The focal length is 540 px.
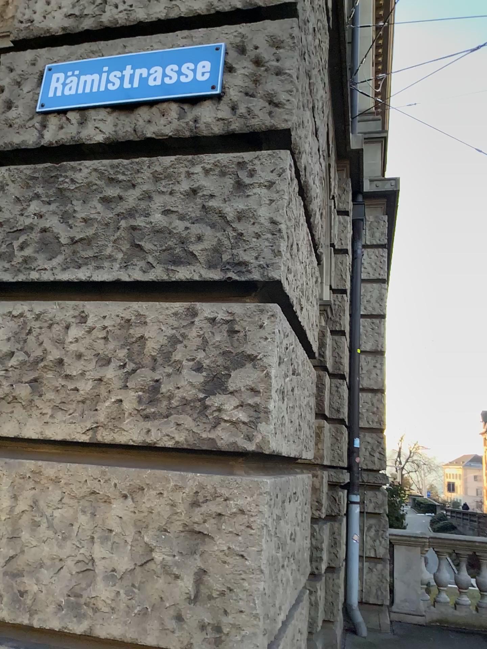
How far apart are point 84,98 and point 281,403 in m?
1.28

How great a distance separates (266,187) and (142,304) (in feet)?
1.77

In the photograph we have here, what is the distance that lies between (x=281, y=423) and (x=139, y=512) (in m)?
0.52

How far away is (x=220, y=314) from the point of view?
161cm

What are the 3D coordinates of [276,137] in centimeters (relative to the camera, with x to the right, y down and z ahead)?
(11, -59, 175)

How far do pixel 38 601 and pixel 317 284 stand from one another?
124cm

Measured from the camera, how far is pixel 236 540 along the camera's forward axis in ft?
4.70

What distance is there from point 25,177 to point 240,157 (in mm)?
805

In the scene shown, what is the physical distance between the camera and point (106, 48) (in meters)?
2.02

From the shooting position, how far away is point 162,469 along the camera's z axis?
1536 millimetres

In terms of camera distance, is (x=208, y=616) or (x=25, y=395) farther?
(x=25, y=395)

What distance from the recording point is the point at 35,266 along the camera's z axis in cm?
183

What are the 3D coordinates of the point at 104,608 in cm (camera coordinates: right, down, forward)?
(-38, 79, 147)

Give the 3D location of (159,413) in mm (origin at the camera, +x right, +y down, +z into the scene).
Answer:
(-243, 281, 1580)

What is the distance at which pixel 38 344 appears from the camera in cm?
174

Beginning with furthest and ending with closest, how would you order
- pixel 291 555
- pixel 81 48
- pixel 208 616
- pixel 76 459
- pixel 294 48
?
1. pixel 81 48
2. pixel 291 555
3. pixel 294 48
4. pixel 76 459
5. pixel 208 616

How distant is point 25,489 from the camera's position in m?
1.61

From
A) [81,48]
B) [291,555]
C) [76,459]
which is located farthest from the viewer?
[81,48]

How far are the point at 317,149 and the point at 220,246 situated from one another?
0.45 meters

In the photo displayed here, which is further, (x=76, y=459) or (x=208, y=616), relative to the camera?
(x=76, y=459)

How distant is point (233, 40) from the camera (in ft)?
6.09

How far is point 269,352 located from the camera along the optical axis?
1.63 m

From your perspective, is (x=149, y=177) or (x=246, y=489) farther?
(x=149, y=177)
